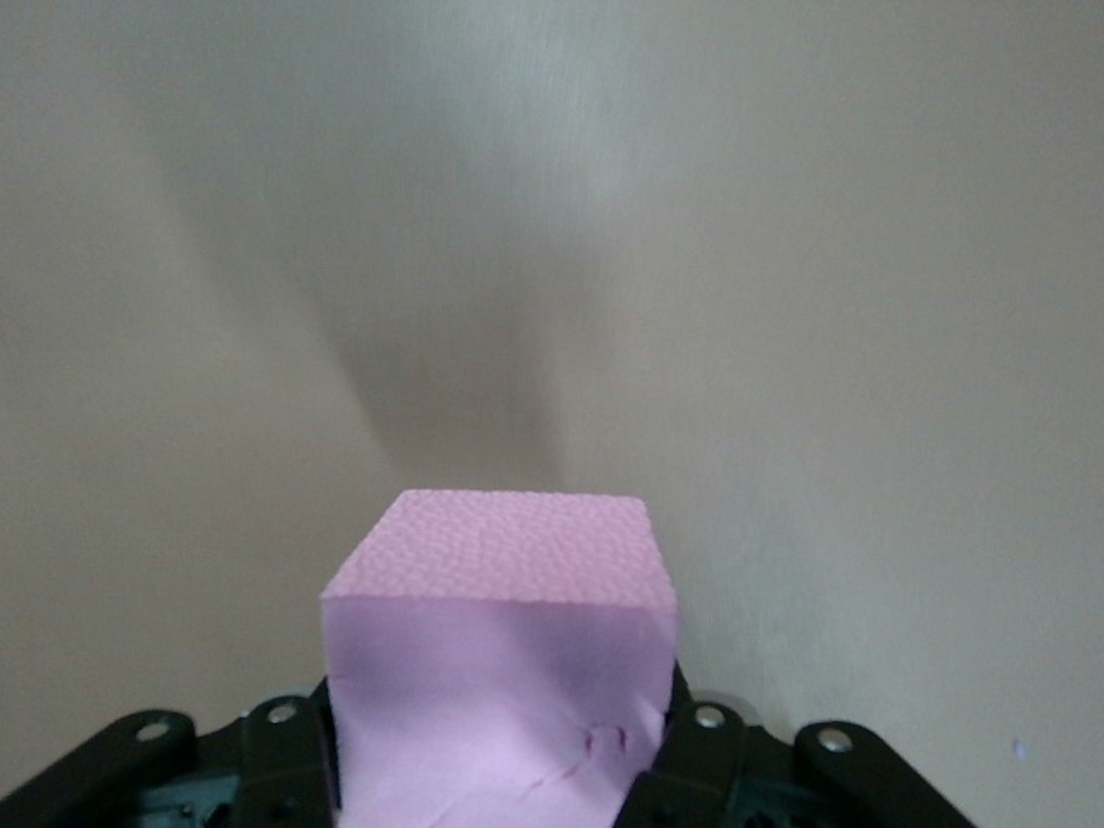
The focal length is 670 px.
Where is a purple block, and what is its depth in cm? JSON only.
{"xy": [501, 621], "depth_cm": 11.1}
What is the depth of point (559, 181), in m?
0.24
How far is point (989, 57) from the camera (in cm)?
22.2
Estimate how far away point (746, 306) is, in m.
0.24
